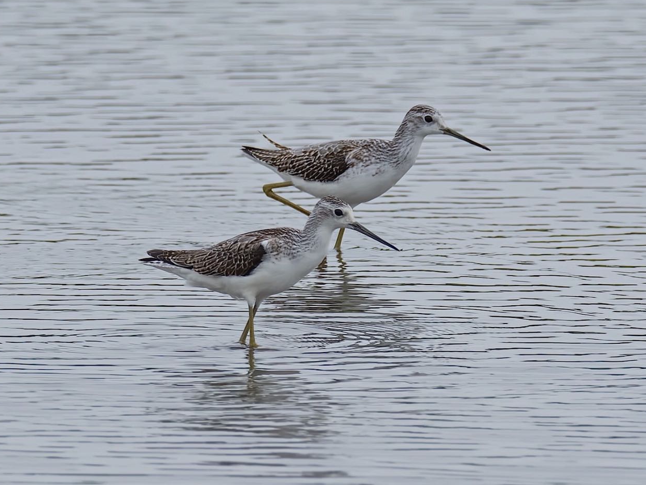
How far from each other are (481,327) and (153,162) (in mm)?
6883

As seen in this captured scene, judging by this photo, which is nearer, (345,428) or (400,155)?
(345,428)

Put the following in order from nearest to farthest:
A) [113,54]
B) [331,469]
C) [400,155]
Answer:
[331,469], [400,155], [113,54]

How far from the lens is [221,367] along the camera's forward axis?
41.6 feet

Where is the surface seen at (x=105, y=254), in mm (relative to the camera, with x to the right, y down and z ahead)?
(-2102, 118, 16021)

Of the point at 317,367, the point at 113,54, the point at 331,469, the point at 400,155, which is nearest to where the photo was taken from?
the point at 331,469

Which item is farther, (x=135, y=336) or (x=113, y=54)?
(x=113, y=54)

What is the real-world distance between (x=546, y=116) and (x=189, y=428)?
35.4ft

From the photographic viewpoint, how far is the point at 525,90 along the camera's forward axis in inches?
880

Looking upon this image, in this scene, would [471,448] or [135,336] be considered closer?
[471,448]

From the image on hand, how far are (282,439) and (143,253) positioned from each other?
532 centimetres

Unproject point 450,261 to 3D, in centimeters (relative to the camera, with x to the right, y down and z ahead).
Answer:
(122, 18, 1583)

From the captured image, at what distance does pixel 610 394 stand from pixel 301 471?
2618mm

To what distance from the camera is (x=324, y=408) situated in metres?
11.7

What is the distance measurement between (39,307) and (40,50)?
11288 millimetres

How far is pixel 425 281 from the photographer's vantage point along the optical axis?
50.1 feet

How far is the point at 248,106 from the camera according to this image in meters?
21.6

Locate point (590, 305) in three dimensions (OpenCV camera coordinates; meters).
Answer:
(2.29, 0.54, 14.20)

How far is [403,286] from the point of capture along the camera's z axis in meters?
15.2

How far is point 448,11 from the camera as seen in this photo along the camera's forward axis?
26881 mm

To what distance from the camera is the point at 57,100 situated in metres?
22.1

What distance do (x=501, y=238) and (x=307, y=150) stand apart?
220 cm

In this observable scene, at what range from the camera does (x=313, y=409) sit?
11.7 metres
